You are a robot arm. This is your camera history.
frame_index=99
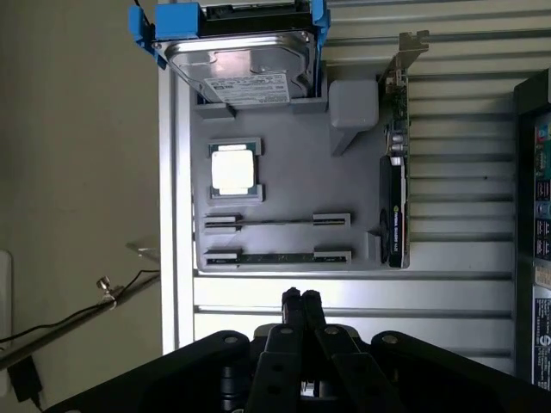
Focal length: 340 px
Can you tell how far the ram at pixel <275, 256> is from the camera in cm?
around 33.8 cm
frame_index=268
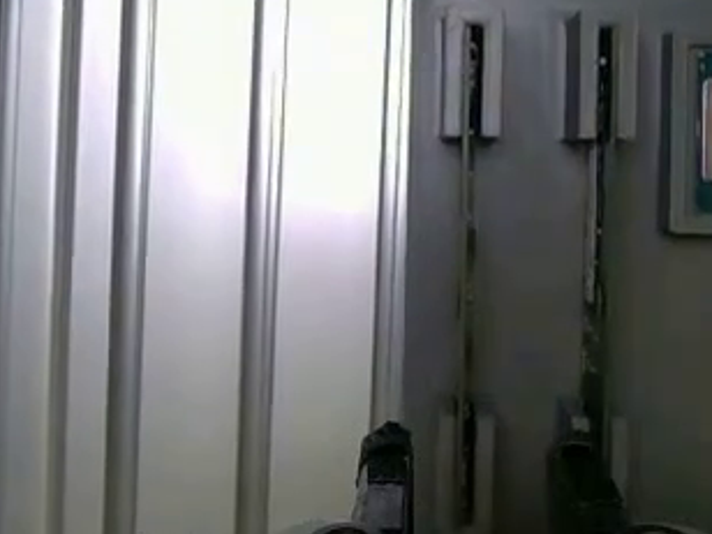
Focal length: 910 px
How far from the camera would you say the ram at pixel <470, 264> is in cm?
around 25.8 cm
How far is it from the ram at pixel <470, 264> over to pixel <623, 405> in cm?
around 6.0 cm
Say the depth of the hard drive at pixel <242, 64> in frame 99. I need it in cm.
around 22.8 cm
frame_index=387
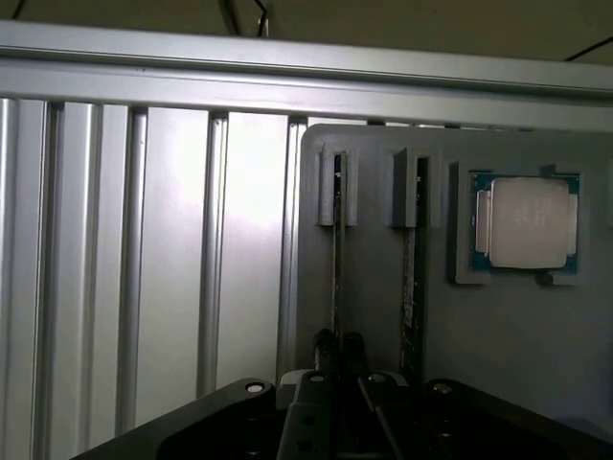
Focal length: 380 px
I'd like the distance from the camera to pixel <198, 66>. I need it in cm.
around 18.5 cm
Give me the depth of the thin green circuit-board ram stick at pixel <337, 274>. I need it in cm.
around 17.4 cm
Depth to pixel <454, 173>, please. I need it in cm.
around 17.6 cm
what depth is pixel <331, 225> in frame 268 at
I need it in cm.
around 27.0 cm
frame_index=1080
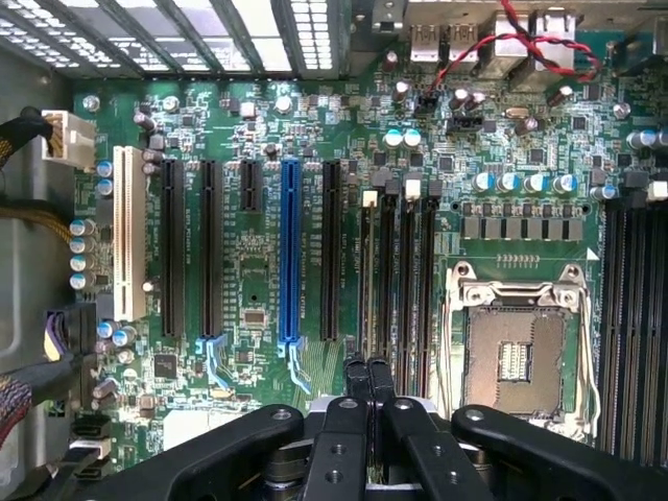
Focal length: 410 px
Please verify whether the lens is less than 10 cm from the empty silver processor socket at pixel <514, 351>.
nope
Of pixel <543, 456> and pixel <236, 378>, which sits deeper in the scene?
pixel <236, 378>
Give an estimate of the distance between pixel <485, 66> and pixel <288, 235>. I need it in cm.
around 12.3 cm
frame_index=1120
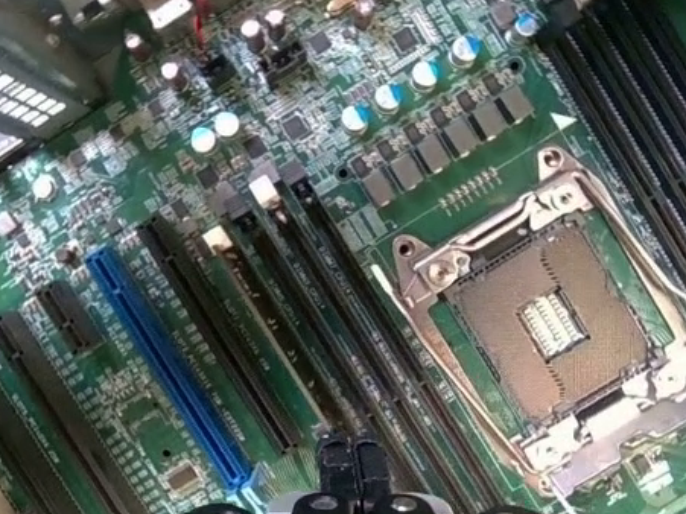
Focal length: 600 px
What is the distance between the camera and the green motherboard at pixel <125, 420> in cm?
around 20.1 cm
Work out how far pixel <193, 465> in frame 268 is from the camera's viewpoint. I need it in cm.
around 27.8 cm
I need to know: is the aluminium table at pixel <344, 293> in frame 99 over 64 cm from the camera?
nope
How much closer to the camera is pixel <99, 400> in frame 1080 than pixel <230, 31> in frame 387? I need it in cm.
28.1 cm
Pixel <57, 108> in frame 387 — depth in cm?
around 18.4 cm
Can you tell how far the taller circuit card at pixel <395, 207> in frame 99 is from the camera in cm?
around 26.3 cm
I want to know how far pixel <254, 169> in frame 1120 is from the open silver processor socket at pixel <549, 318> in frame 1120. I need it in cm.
around 11.0 cm
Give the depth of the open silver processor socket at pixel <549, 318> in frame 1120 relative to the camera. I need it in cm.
around 20.4 cm
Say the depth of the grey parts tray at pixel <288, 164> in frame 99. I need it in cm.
around 34.1 cm
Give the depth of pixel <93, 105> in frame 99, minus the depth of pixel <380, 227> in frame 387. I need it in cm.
110.8 cm
